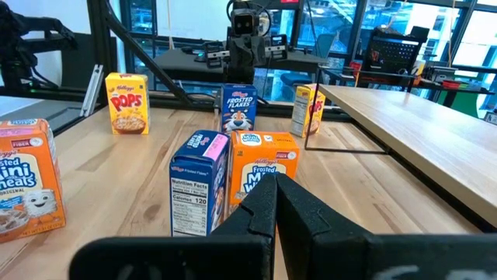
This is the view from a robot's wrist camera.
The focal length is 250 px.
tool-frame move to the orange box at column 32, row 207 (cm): 25.1 left, 10.6 down, 13.1 forward
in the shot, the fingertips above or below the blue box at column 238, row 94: below
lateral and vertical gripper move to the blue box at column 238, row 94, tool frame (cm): 4.2 left, 3.8 down
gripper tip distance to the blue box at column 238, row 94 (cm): 43.5
